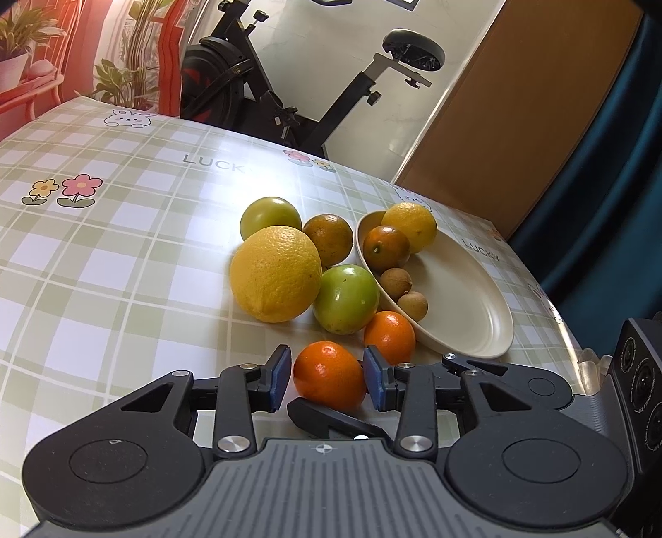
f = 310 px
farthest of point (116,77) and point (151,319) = Point (116,77)
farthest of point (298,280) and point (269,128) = Point (269,128)
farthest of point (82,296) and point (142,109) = Point (142,109)
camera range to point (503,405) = 8 cm
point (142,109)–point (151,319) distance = 100 cm
